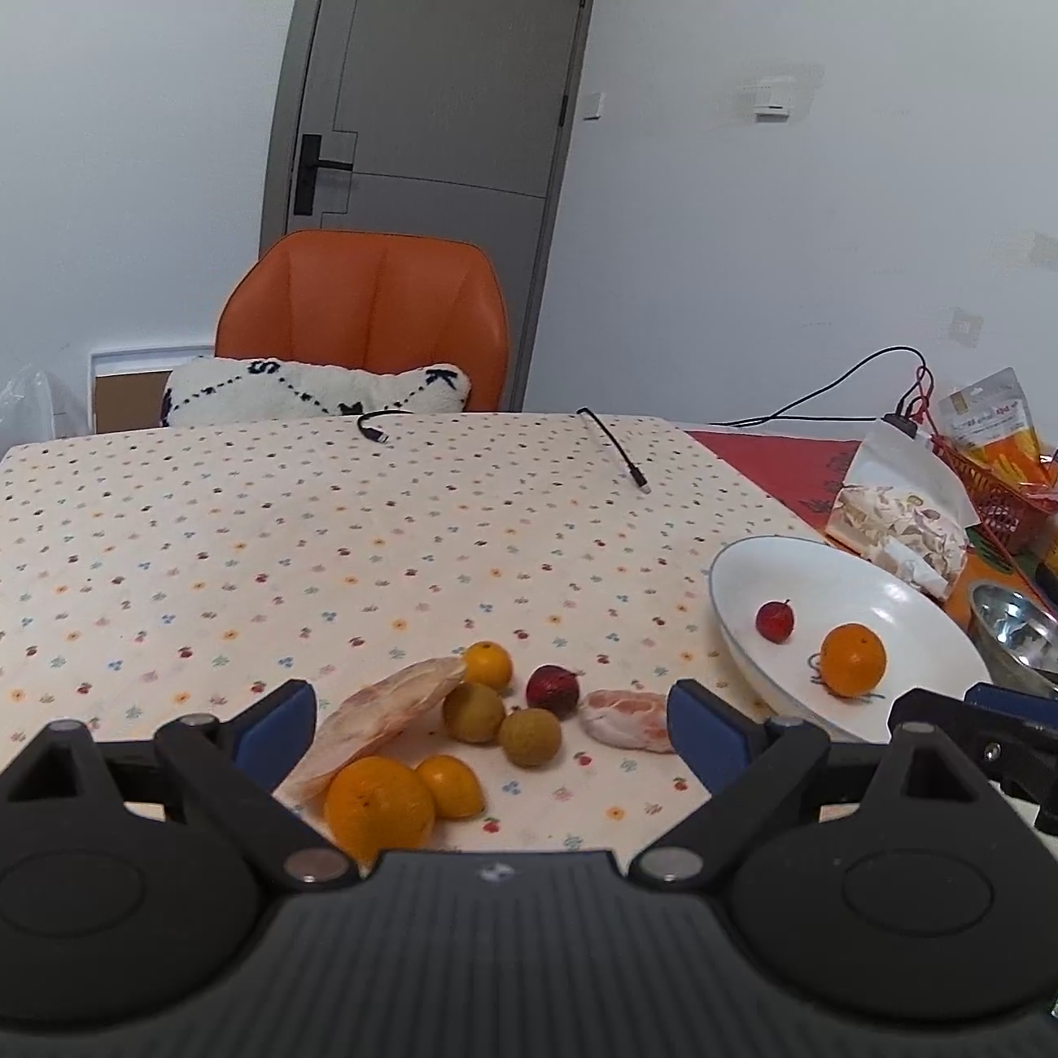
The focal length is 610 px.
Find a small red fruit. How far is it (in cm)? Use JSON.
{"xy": [553, 688], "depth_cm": 26.7}
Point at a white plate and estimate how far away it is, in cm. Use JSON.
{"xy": [828, 585], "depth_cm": 37.8}
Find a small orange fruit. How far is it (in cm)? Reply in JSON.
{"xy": [851, 662], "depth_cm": 28.7}
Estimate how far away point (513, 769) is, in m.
0.24
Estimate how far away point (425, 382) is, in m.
0.87
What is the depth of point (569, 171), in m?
1.60
